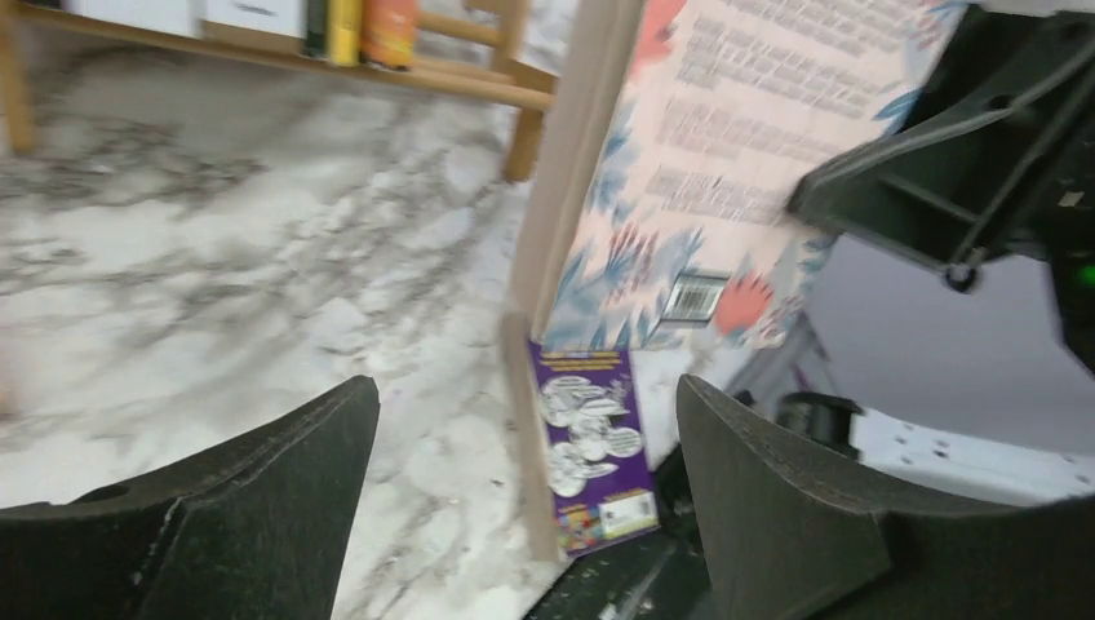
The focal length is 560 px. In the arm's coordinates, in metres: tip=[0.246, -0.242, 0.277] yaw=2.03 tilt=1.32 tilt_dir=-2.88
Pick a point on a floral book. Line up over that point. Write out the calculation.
Floral book: pixel (731, 89)
Where the gripper would land: (274, 475)
Offset right in the picture ≈ 0.043 m
Offset up in the picture ≈ 0.091 m
Picture right, in the arm's axes = (cos(yaw), sin(yaw)) = (cos(2.03), sin(2.03)) = (-0.443, 0.896)
Picture up, in the arm's axes = (-sin(yaw), cos(yaw)) = (-0.896, -0.443)
Move = offset right × picture right + offset up × picture up = 0.043 × (-0.443, 0.896) + 0.091 × (-0.896, -0.443) = (-0.101, -0.002) m
Target = tip + move = (0.246, -0.242) + (-0.101, -0.002) = (0.145, -0.244) m
Length of the move = √((-0.101)² + (-0.002)²) = 0.101 m
Lined up before moving (within 0.02 m)? 0.101 ≥ 0.02, so no
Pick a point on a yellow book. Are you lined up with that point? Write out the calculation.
Yellow book: pixel (347, 57)
Where the gripper would land: (274, 475)
Offset right in the picture ≈ -0.031 m (measured parallel to the ground, though from here the point appears right of the landing spot)
Offset up in the picture ≈ 0.203 m
Picture right, in the arm's axes = (cos(yaw), sin(yaw)) = (cos(2.03), sin(2.03)) = (-0.443, 0.896)
Picture up, in the arm's axes = (-sin(yaw), cos(yaw)) = (-0.896, -0.443)
Move = offset right × picture right + offset up × picture up = -0.031 × (-0.443, 0.896) + 0.203 × (-0.896, -0.443) = (-0.168, -0.118) m
Target = tip + move = (0.246, -0.242) + (-0.168, -0.118) = (0.078, -0.360) m
Length of the move = √((-0.168)² + (-0.118)²) = 0.205 m
Lined up (within 0.02 m)? 0.205 ≥ 0.02, so no
